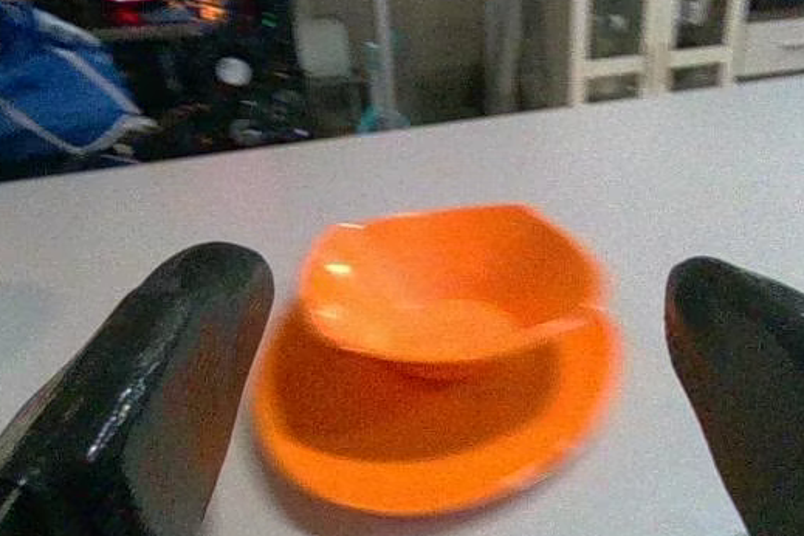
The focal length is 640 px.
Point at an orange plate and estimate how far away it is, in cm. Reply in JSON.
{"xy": [395, 456], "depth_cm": 30.4}
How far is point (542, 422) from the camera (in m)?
0.313
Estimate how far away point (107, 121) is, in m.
0.895
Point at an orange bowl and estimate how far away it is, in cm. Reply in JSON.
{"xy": [446, 290], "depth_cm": 42.9}
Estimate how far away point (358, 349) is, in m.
0.291
